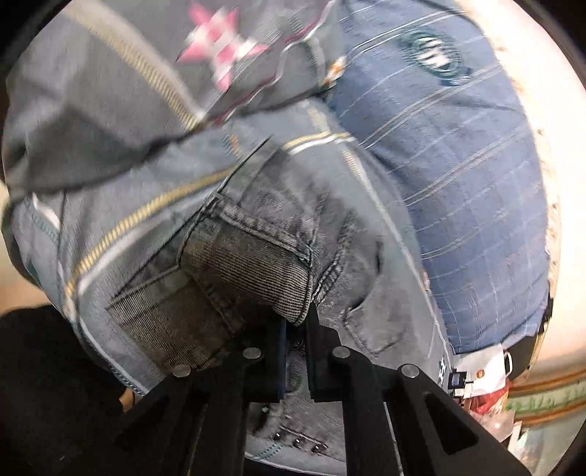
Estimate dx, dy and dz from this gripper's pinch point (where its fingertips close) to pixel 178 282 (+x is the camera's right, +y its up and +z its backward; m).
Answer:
(-0.074, 0.014, -0.003)

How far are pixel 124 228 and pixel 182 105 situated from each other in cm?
9.8

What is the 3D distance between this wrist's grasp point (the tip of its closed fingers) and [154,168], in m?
0.141

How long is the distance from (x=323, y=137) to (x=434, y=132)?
24.8 centimetres

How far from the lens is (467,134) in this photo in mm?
313

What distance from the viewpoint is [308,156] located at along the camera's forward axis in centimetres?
26.7

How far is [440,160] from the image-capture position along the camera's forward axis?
1.191ft

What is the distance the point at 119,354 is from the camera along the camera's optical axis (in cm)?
9.7

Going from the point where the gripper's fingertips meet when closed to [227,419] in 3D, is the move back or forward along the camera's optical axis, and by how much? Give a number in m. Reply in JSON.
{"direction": "back", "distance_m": 0.084}

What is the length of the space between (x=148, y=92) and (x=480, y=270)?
71.5 cm

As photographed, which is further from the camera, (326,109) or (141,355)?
(326,109)

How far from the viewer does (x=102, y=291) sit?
0.103m

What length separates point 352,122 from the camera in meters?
0.387

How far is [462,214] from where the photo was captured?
0.402 metres

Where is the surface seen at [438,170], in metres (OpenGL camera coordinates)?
(0.305, 0.168, -0.375)

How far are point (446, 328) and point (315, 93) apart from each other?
0.757 metres

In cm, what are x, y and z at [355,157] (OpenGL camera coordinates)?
(10.7, 15.7, -34.8)

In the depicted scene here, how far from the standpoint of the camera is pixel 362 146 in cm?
40.7

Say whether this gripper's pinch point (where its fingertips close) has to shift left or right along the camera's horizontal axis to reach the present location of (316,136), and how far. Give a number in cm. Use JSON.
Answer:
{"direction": "right", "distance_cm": 3.6}

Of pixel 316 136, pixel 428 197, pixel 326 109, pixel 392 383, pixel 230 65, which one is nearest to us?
pixel 392 383

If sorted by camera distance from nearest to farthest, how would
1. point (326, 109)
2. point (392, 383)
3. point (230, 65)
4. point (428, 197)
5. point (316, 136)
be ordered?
point (392, 383), point (230, 65), point (316, 136), point (326, 109), point (428, 197)

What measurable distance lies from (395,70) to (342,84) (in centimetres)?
11.3

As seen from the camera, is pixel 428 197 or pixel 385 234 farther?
pixel 428 197

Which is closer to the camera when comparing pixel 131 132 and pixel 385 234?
pixel 131 132

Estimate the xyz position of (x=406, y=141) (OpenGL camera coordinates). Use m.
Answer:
(0.227, 0.216, -0.368)

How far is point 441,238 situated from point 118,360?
0.592m

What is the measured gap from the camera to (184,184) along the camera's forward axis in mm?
153
